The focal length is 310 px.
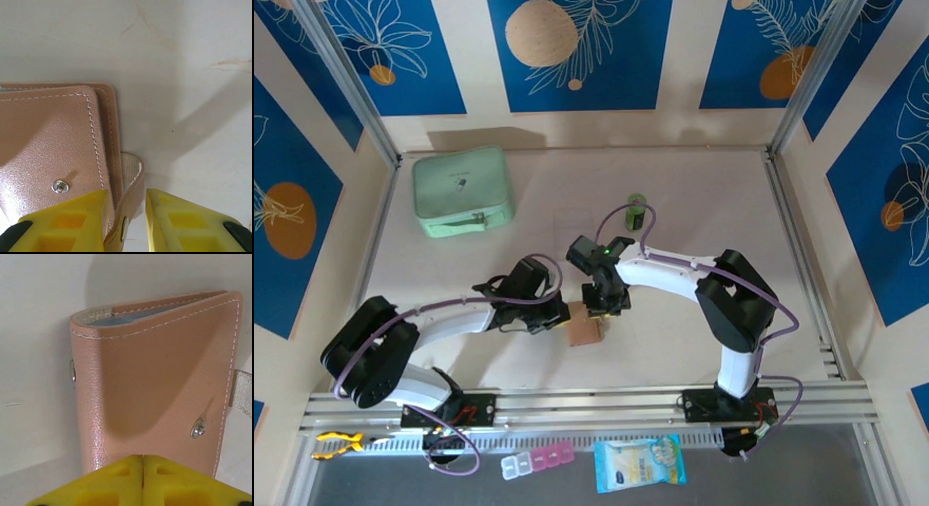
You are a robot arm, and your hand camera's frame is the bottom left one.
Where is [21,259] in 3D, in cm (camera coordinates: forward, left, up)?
(7.7, 2.7, 3.1)

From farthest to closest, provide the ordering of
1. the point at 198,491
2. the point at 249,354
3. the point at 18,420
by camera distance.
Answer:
the point at 249,354
the point at 18,420
the point at 198,491

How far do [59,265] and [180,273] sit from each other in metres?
0.05

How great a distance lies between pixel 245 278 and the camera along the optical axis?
0.14 m

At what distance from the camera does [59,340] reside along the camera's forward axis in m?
0.09

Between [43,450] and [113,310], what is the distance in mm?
52

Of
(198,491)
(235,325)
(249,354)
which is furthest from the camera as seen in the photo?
(249,354)

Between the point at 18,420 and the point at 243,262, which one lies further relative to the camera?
the point at 243,262

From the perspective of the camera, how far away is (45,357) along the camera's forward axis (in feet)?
0.30

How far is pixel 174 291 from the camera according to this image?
11.2 centimetres

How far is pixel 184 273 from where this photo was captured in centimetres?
11.2

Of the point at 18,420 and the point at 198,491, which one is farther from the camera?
the point at 18,420

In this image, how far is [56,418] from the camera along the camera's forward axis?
4.05 inches

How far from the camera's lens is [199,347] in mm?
109

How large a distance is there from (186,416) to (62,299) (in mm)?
65

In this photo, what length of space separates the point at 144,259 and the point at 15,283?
43 mm

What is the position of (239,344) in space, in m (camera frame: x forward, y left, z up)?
(0.154, -0.059, 0.018)

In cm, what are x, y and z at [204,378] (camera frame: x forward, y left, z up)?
(11.9, -3.1, 0.1)

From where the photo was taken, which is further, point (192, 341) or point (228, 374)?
point (228, 374)

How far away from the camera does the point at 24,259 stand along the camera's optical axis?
7.7 cm

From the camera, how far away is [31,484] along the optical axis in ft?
0.35

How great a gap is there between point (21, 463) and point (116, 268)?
70 millimetres

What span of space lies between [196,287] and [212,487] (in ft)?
0.26
